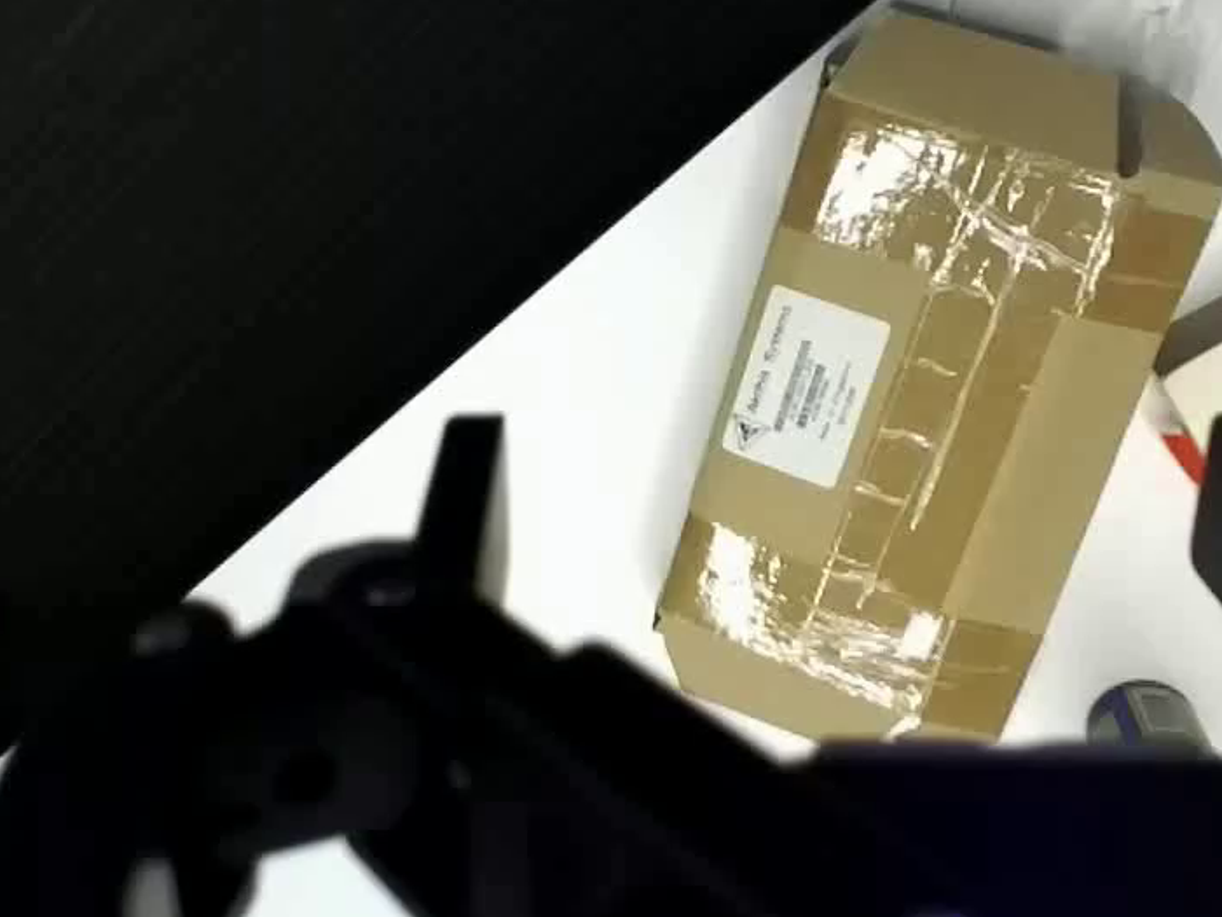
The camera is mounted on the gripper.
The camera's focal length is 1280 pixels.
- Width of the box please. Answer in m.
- 0.153 meters
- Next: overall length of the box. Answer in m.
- 0.307 meters
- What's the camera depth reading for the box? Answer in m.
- 0.482 meters
